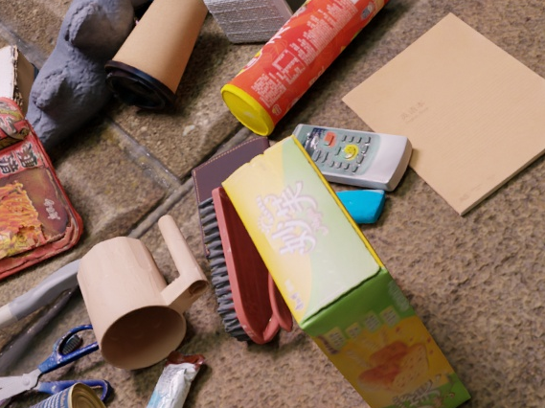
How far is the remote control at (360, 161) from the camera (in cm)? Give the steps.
Edges: (293, 134), (412, 149)
True span across the line of sight ≈ 12.0 cm
Span in pixels = √((412 − 293)² + (149 − 134)²) = 120 px
Focal length ≈ 880 px
Depth = focal length × true span ÷ span in pixels = 880 × 12.0 ÷ 120 = 88.0 cm
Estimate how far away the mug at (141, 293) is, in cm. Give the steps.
Edges: (109, 239), (159, 361)
True span across the line of sight ≈ 12.8 cm
Span in pixels = √((159 − 109)² + (361 − 239)²) = 132 px
Depth = focal length × true span ÷ span in pixels = 880 × 12.8 ÷ 132 = 85.3 cm
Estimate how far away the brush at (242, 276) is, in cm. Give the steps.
Edges: (201, 205), (271, 341)
True span across the line of sight ≈ 14.1 cm
Span in pixels = √((271 − 201)² + (341 − 205)²) = 153 px
Depth = focal length × true span ÷ span in pixels = 880 × 14.1 ÷ 153 = 81.1 cm
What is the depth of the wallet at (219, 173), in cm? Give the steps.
Edges: (269, 140), (199, 211)
True span across the line of sight ≈ 10.4 cm
Span in pixels = √((269 − 199)² + (211 − 140)²) = 100 px
Depth = focal length × true span ÷ span in pixels = 880 × 10.4 ÷ 100 = 91.5 cm
